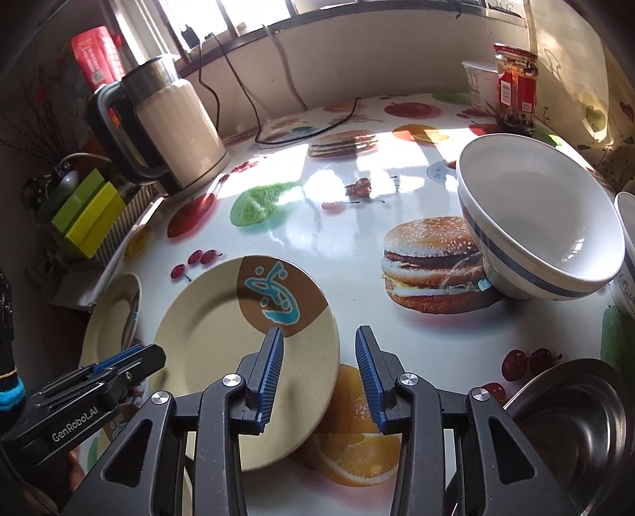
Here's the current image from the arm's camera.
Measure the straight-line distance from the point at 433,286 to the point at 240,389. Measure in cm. 12.5 cm.
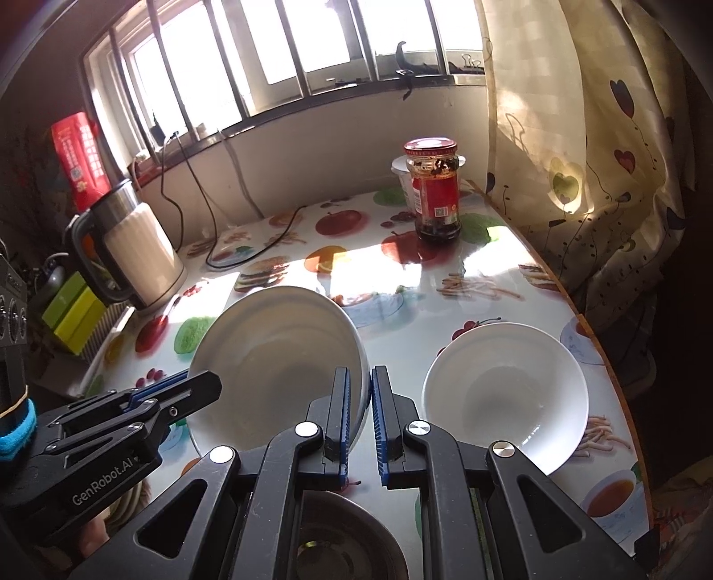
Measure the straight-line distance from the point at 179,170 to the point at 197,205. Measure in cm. 10.3 cm.
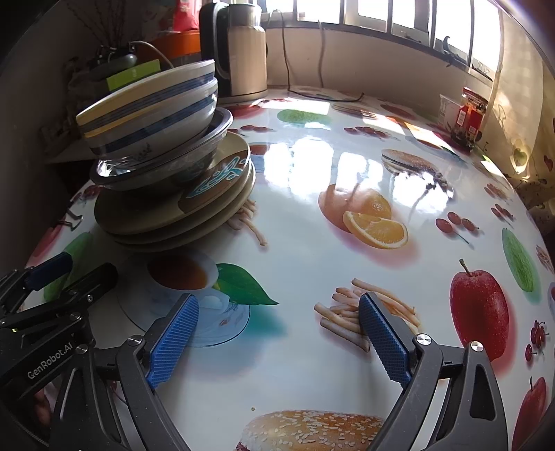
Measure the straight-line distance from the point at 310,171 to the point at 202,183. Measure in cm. 10.3 cm.
